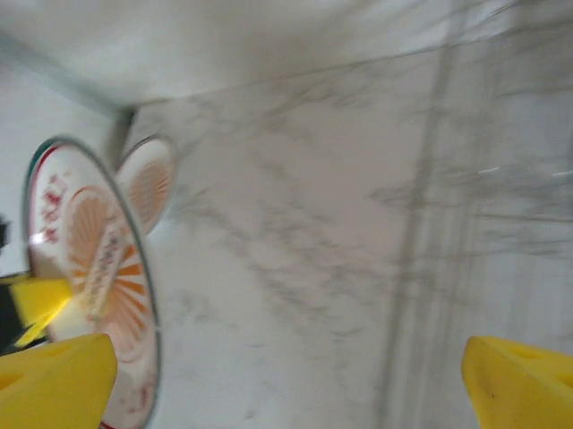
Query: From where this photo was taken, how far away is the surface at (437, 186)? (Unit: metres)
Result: about 0.335 metres
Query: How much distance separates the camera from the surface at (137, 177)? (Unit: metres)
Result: about 0.653 metres
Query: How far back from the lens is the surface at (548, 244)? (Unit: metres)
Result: about 0.273 metres
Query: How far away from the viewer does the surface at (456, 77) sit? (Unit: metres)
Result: about 0.353 metres
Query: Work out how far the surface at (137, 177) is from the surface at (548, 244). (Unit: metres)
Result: about 0.621 metres
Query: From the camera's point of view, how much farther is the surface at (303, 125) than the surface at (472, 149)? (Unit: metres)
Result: about 0.129 metres
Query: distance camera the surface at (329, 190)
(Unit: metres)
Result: about 0.403 metres
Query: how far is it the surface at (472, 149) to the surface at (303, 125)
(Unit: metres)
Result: about 0.206 metres
